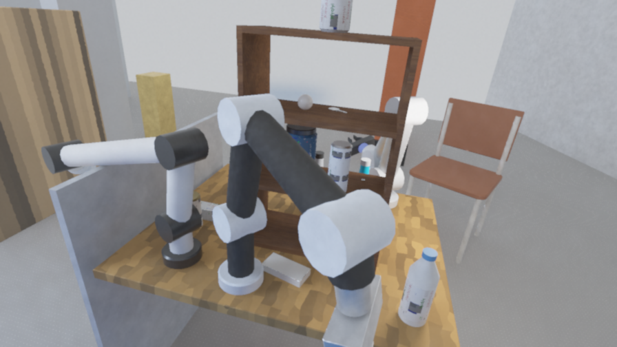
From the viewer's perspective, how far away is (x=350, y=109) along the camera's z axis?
880mm

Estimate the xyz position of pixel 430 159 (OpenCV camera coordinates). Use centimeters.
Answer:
(80.0, -9.3, 212.0)

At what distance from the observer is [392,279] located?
0.860 metres

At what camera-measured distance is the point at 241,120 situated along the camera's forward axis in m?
0.545

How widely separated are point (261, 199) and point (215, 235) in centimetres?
17.7

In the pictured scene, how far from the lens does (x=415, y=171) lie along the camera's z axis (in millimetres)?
1919

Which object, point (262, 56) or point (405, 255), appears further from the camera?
point (405, 255)

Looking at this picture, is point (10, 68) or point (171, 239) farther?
point (10, 68)

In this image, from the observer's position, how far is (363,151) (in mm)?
1280

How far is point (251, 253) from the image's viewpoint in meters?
0.768

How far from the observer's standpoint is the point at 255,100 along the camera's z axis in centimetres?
57.5

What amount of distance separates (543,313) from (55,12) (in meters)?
3.106

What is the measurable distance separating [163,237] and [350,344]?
0.592 metres

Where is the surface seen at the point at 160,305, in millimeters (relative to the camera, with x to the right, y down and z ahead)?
(-546, 485, 1186)

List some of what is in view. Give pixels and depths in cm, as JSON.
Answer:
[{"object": "can", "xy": [340, 162], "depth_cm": 79.3}, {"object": "box", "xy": [286, 269], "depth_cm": 83.8}, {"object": "ball", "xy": [305, 102], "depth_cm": 82.1}, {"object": "bottle", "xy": [419, 289], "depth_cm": 68.5}]

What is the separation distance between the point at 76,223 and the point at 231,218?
413 millimetres

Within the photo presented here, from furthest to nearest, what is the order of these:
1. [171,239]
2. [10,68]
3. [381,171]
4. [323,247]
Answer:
[10,68] → [381,171] → [171,239] → [323,247]

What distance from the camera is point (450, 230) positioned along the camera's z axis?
2198mm
